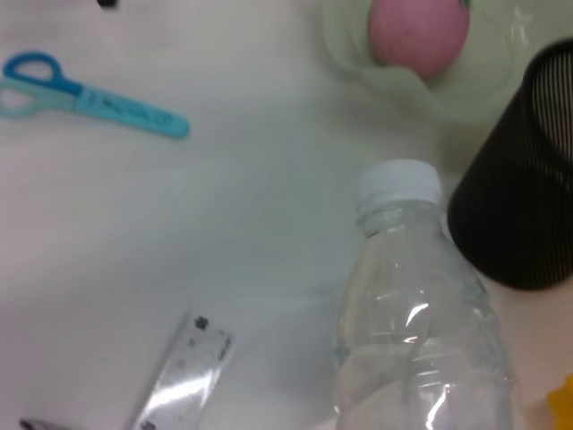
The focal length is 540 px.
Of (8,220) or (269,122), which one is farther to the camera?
(269,122)

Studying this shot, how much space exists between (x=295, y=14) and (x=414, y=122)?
4.68 inches

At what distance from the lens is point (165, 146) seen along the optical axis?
1.069 feet

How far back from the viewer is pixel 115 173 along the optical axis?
12.39 inches

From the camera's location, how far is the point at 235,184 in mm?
318

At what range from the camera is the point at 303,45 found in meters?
0.37

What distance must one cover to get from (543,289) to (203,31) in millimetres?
269

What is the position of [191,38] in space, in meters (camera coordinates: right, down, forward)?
(-0.069, -0.120, 0.369)

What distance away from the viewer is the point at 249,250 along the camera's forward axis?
298mm

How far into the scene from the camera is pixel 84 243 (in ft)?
0.96

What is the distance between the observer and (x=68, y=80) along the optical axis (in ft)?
1.11

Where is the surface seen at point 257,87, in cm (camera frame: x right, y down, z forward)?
(-2.3, -8.4, 35.3)

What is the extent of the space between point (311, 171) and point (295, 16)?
12.9cm

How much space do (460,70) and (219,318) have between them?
0.23m

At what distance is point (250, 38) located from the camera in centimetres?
37.3

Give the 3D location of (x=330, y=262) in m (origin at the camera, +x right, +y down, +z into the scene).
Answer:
(0.021, 0.025, 0.299)

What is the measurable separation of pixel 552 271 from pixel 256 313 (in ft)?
0.51

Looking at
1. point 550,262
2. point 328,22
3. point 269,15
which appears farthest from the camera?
point 269,15

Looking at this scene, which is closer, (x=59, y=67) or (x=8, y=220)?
(x=8, y=220)

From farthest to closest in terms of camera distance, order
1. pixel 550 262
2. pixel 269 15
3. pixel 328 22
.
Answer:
pixel 269 15 > pixel 328 22 > pixel 550 262

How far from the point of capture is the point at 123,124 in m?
0.33

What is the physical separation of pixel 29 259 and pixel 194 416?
0.393ft

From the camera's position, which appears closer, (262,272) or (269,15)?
(262,272)
